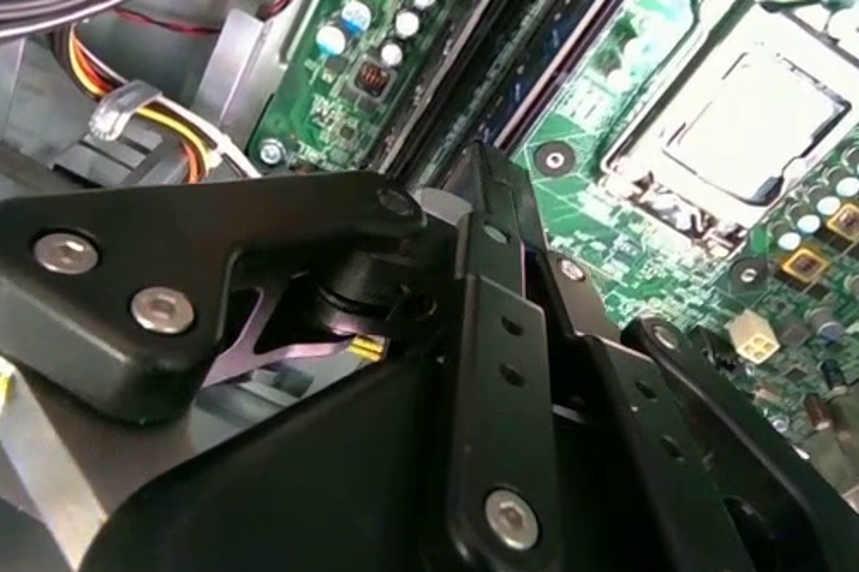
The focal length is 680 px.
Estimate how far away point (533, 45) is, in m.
0.180
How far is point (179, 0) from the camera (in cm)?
20.2
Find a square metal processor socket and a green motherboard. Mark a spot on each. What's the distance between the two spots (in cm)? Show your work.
Square metal processor socket: at (761, 100), depth ~ 18.2 cm
Green motherboard: at (758, 160), depth ~ 19.1 cm
Offset across the image ~ 1.6 cm
Depth offset = 19.1 - 18.2 = 0.9 cm
Total distance = sqrt(offset across the image**2 + depth offset**2) = sqrt(1.6**2 + 0.9**2) = 1.8 cm
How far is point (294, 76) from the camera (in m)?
0.197
